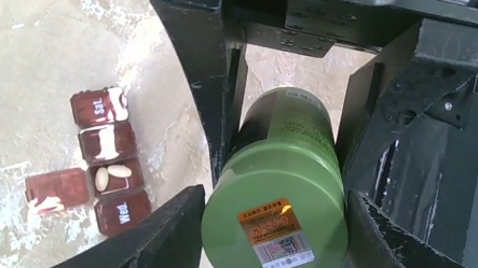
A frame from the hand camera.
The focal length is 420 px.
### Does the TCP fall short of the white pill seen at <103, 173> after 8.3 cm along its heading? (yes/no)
Yes.

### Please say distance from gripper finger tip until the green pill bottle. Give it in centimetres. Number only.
1.3

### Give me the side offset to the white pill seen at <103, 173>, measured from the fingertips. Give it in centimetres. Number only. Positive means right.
-14.3

